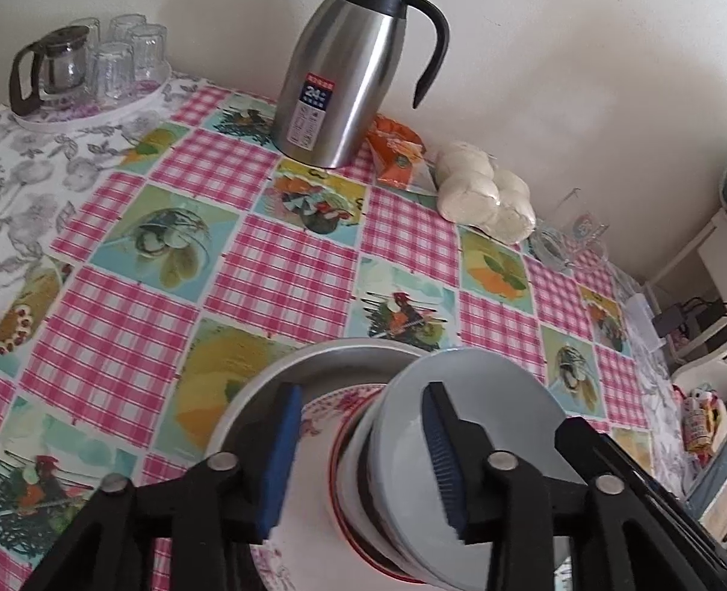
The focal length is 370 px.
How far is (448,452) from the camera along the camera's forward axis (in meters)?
0.088

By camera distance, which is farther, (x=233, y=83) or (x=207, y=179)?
(x=233, y=83)

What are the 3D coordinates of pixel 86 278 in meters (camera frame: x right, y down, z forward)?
(-0.237, -0.015, 0.251)

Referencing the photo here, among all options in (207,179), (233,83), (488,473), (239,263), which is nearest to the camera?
(488,473)

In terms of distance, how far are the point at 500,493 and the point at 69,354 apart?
0.964ft

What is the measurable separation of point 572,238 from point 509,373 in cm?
42.2

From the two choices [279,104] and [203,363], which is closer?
[203,363]

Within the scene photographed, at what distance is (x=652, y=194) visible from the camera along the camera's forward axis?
1.820ft

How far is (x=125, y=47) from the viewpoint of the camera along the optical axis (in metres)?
0.322

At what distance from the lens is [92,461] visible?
0.183 m

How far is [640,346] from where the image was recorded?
52.4 cm

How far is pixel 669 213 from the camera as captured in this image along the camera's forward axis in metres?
0.574

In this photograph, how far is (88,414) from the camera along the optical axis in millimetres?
199

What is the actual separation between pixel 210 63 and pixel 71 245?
1.328ft

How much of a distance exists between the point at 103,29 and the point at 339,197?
473mm

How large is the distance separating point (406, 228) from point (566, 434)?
32.9cm

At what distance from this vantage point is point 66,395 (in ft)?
0.647

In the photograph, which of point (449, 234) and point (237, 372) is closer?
point (237, 372)

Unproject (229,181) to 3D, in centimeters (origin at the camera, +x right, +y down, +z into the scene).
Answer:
(-14.6, -12.5, 37.3)

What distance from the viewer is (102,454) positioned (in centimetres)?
18.9

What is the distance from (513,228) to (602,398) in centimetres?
26.6

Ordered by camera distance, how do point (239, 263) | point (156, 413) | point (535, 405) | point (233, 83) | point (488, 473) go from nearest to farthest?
point (488, 473) → point (535, 405) → point (156, 413) → point (239, 263) → point (233, 83)

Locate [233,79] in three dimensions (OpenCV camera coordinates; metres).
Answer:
(-0.212, -0.356, 0.504)
